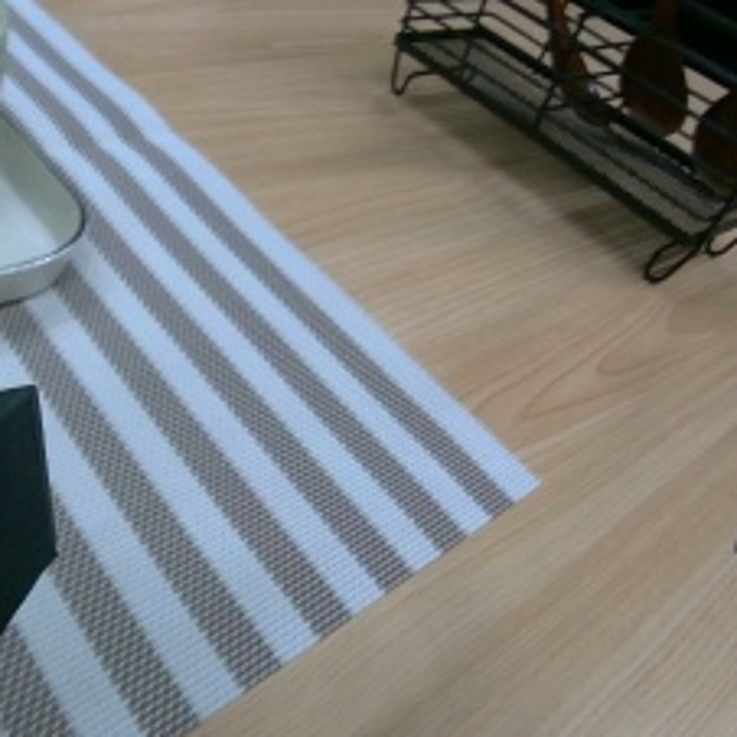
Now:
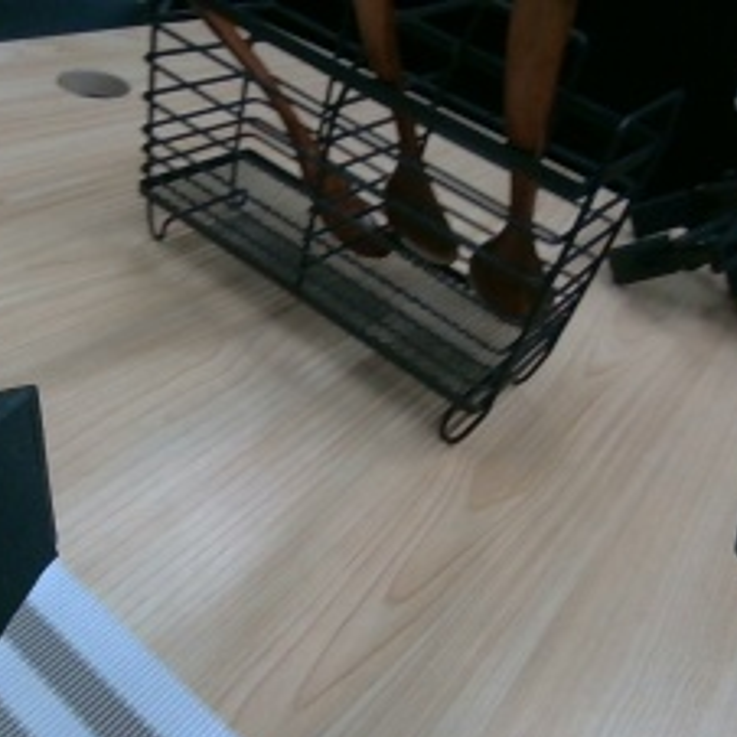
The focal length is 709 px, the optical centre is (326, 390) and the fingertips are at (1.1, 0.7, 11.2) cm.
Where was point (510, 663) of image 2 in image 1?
[703, 438]
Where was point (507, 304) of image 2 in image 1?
[726, 164]
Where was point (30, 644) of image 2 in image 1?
[316, 324]
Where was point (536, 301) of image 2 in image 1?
out of view
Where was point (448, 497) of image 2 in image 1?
[650, 318]
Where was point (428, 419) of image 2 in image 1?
[633, 262]
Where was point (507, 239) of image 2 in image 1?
out of view
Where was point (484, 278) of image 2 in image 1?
[708, 139]
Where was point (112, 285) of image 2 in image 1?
[362, 118]
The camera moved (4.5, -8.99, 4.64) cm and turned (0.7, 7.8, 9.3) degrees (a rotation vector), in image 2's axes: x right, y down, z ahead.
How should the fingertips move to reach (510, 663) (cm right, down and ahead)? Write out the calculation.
In image 1: (703, 438)
Lens distortion: small
Without the rotation = (703, 438) rotated by (-0.7, -7.8, -9.3) degrees = (591, 393)
Shift in y = 393 - 663 = -270 px
Pixels from centre = 393 - 390 = 3 px
Depth = (focal length × move down - pixels from centre × move ahead) / shift = (709 × (-8.99) - 3 × 4.64) / (-270) = (-6373.91 - 13.92) / (-270) = -6387.83 / (-270) = 23.7 cm
Right of the camera = (x - centre x) × depth / focal length = (510 - 326) × 23.7 / 709 = 6.2 cm
Down from the camera = (y - centre y) × depth / focal length = (663 - 390) × 23.7 / 709 = 9.1 cm
Offset = (right, down, depth) - fingertips = (6.2, 9.1, 23.7) - (1.1, 0.7, 11.2) = (5.1, 8.4, 12.5) cm
Between the fingers? no
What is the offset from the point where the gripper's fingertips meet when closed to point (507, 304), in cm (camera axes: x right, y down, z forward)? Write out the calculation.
In image 1: (726, 164)
Lens distortion: small
Without the rotation = (726, 164) rotated by (-0.7, -7.8, -9.3) degrees = (569, 136)
Shift in y = 136 - 304 = -168 px
Pixels from centre = 136 - 390 = -254 px
Depth = (focal length × move down - pixels from centre × move ahead) / shift = (709 × (-8.99) - (-254) × 4.64) / (-168) = (-6373.91 - (-1178.56)) / (-168) = -5195.35 / (-168) = 30.9 cm
Right of the camera = (x - centre x) × depth / focal length = (507 - 326) × 30.9 / 709 = 7.9 cm
Down from the camera = (y - centre y) × depth / focal length = (304 - 390) × 30.9 / 709 = -3.7 cm
Offset = (right, down, depth) - fingertips = (7.9, -3.7, 30.9) - (1.1, 0.7, 11.2) = (6.8, -4.4, 19.7) cm
Between the fingers? no
